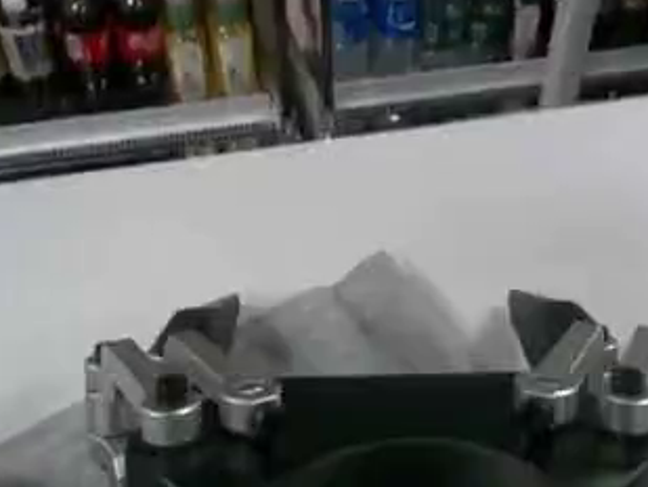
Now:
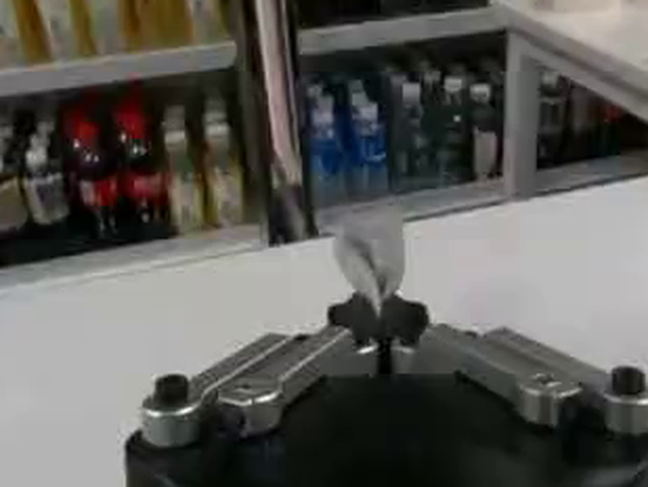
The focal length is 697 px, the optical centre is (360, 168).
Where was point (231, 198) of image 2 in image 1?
[239, 63]
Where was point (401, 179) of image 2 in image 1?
[430, 53]
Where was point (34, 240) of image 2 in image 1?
[14, 99]
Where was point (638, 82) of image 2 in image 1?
out of view
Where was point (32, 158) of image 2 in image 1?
[8, 3]
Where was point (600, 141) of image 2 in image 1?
out of view
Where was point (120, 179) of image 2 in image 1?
[112, 34]
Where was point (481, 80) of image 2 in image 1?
out of view
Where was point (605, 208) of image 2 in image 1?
out of view
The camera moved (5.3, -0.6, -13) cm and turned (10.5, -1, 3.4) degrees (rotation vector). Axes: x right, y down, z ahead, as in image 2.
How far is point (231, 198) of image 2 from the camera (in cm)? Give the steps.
In image 1: (239, 63)
Lens distortion: small
Corrected for the turn = (239, 63) rotated by (-10.5, 1, -3.4) degrees = (250, 198)
Disparity in x = 250 − 231 = 19 px
Pixels from centre = 250 − 360 = -110 px
Depth = (focal length × move right − pixels from centre × move ahead) / disparity = (697 × 5.3 − (-110) × (-13)) / 19 = (3694.1 − 1430) / 19 = 2264.1 / 19 = 119.2 cm
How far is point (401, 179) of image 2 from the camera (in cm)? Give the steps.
In image 1: (430, 53)
Lens distortion: small
Corrected for the turn = (430, 53) rotated by (-10.5, 1, -3.4) degrees = (438, 177)
Disparity in x = 438 − 401 = 37 px
Pixels from centre = 438 − 360 = 78 px
Depth = (focal length × move right − pixels from centre × move ahead) / disparity = (697 × 5.3 − 78 × (-13)) / 37 = (3694.1 − (-1014)) / 37 = 4708.1 / 37 = 127.2 cm
